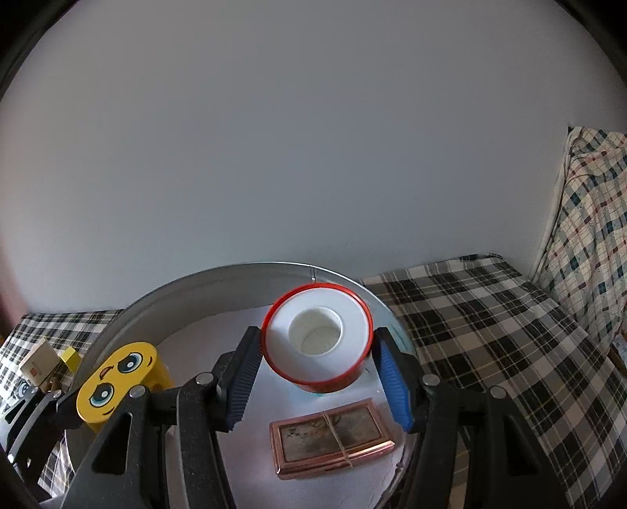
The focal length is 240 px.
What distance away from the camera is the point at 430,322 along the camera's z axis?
23.1 centimetres

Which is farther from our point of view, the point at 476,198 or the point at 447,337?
the point at 476,198

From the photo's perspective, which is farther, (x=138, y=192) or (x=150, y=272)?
(x=150, y=272)

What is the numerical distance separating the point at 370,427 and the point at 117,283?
14.93 inches

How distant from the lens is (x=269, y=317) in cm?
11.4

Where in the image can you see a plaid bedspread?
(490,333)

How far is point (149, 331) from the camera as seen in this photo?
7.98 inches

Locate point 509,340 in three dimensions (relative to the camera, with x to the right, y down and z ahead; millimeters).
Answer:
(203, 75, 184)

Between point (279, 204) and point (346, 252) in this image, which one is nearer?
point (279, 204)

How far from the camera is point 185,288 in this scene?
0.226 meters

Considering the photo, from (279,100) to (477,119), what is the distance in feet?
0.854

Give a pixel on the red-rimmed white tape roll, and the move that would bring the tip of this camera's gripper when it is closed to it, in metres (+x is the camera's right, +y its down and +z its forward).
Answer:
(318, 339), offset (0.000, -0.004, -0.021)

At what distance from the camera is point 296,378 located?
0.299 feet

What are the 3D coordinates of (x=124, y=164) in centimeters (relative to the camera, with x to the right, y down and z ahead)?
(-23.6, -13.0, 20.5)

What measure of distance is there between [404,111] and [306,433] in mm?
317

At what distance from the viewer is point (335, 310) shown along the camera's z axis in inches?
4.33

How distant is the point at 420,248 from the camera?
12.29 inches

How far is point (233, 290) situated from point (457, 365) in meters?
0.238

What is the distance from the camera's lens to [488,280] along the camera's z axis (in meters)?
0.283
